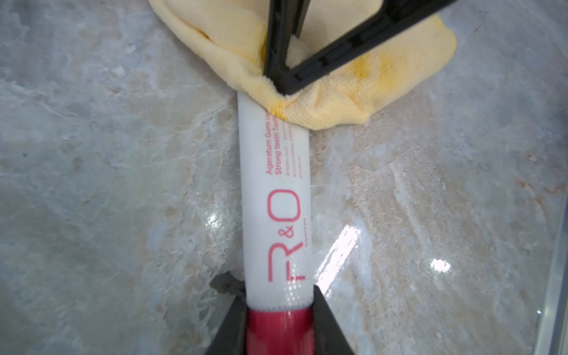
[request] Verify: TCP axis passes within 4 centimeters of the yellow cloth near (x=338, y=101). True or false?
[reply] False.
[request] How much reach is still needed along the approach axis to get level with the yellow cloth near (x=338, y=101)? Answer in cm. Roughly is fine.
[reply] About 6 centimeters, forward only.
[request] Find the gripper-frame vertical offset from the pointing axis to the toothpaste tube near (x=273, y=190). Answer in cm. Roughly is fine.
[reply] Go 4 centimeters up.
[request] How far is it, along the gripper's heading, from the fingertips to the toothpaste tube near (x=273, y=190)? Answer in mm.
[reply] Close to 13 millimeters.
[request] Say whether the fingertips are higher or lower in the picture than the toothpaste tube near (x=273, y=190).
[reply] In the picture, the fingertips appear lower than the toothpaste tube near (x=273, y=190).
